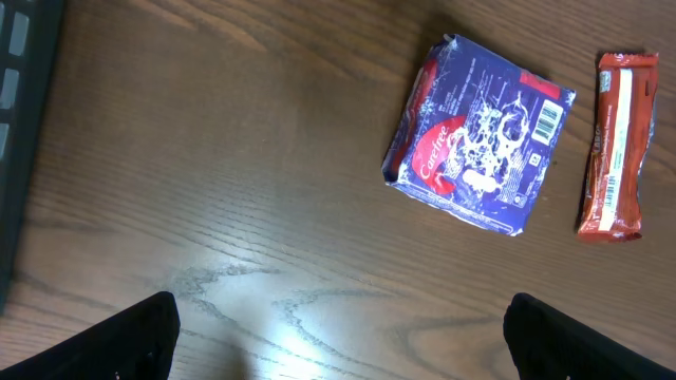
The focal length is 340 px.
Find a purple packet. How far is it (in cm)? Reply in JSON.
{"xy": [468, 157], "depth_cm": 26.1}
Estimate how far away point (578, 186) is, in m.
0.34
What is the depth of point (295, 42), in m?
0.29
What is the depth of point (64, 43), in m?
0.27
